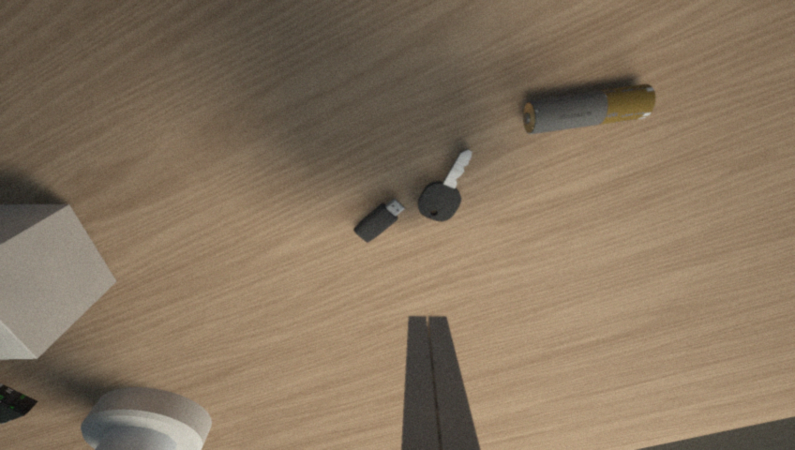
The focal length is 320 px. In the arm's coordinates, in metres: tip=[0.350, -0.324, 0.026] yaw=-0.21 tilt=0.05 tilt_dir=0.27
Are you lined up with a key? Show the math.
Key: at (444, 192)
Where the gripper would land: (414, 239)
Error right in the picture ≈ 0.015 m
Error up in the picture ≈ 0.032 m
Picture right, in the arm's axes = (cos(yaw), sin(yaw)) = (cos(-0.21), sin(-0.21)) = (0.978, -0.208)
Picture up, in the arm's axes = (-sin(yaw), cos(yaw)) = (0.208, 0.978)
Move = error right · picture right + error up · picture up = 0.015 · (0.978, -0.208) + 0.032 · (0.208, 0.978) = (0.021, 0.028) m
Goal = tip + move = (0.350, -0.324) + (0.021, 0.028) = (0.371, -0.296) m
Distance to move = √(0.021² + 0.028²) = 0.035 m
Lined up (within 0.02 m)? 0.035 ≥ 0.02, so no
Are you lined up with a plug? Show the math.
Plug: at (379, 220)
Where the gripper would land: (414, 239)
Error right in the picture ≈ -0.019 m
Error up in the picture ≈ 0.017 m
Picture right, in the arm's axes = (cos(yaw), sin(yaw)) = (cos(-0.21), sin(-0.21)) = (0.978, -0.208)
Picture up, in the arm's axes = (-sin(yaw), cos(yaw)) = (0.208, 0.978)
Move = error right · picture right + error up · picture up = -0.019 · (0.978, -0.208) + 0.017 · (0.208, 0.978) = (-0.015, 0.021) m
Goal = tip + move = (0.350, -0.324) + (-0.015, 0.021) = (0.335, -0.303) m
Distance to move = √((-0.015)² + 0.021²) = 0.026 m
Lined up (within 0.02 m)? 0.026 ≥ 0.02, so no
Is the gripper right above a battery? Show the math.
Battery: at (589, 109)
Where the gripper would land: (414, 239)
Error right in the picture ≈ 0.071 m
Error up in the picture ≈ 0.075 m
Picture right, in the arm's axes = (cos(yaw), sin(yaw)) = (cos(-0.21), sin(-0.21)) = (0.978, -0.208)
Picture up, in the arm's axes = (-sin(yaw), cos(yaw)) = (0.208, 0.978)
Move = error right · picture right + error up · picture up = 0.071 · (0.978, -0.208) + 0.075 · (0.208, 0.978) = (0.085, 0.059) m
Goal = tip + move = (0.350, -0.324) + (0.085, 0.059) = (0.435, -0.265) m
Distance to move = √(0.085² + 0.059²) = 0.103 m
Lined up (within 0.02 m)? 0.103 ≥ 0.02, so no
